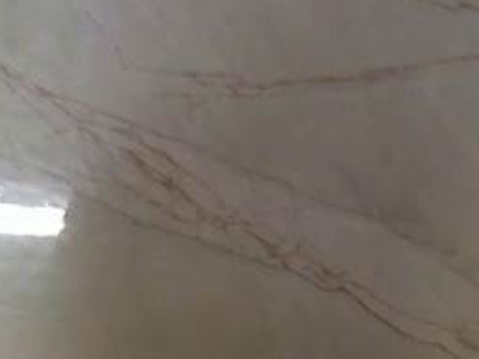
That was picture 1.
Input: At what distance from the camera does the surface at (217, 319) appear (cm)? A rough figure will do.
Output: 9 centimeters.
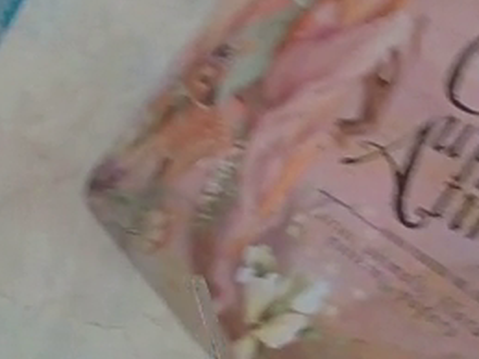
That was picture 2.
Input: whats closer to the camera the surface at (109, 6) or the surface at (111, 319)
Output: The surface at (111, 319).
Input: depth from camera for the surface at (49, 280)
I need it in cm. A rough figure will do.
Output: 44 centimeters.
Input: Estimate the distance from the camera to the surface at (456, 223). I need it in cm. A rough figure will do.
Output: 18 centimeters.
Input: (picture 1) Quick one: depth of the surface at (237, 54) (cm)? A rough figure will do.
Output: 8 centimeters.
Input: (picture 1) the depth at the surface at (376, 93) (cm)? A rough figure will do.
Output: 7 centimeters.
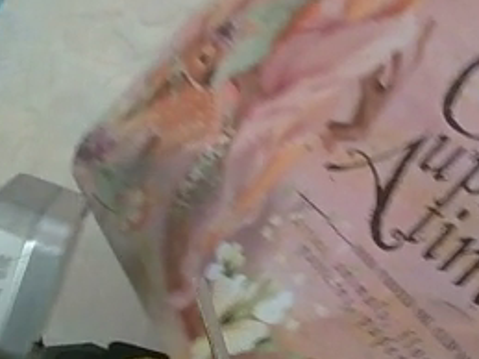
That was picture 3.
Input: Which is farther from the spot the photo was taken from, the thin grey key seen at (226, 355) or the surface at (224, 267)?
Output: The surface at (224, 267).
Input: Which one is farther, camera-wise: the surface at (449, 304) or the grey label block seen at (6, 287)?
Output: The grey label block seen at (6, 287).
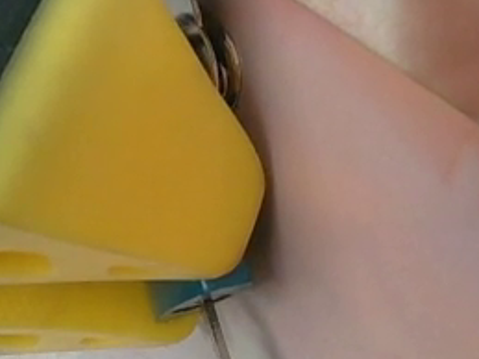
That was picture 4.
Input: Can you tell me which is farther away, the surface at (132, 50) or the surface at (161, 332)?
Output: The surface at (161, 332).
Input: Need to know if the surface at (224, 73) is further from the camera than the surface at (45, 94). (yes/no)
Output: Yes.
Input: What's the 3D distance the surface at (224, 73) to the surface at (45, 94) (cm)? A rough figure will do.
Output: 3 centimeters.
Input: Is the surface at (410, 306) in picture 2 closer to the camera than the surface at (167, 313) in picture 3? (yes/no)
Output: Yes.
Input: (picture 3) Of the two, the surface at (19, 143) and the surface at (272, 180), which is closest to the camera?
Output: The surface at (272, 180).
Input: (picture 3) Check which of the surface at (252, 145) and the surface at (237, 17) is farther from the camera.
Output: The surface at (237, 17).
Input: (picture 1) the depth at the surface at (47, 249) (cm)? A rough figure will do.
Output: 9 centimeters.
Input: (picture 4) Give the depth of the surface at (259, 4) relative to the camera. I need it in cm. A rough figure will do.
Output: 8 centimeters.
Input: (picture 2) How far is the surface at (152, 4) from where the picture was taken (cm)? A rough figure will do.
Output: 52 centimeters.
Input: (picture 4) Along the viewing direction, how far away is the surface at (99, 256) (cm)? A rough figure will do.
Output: 7 centimeters.
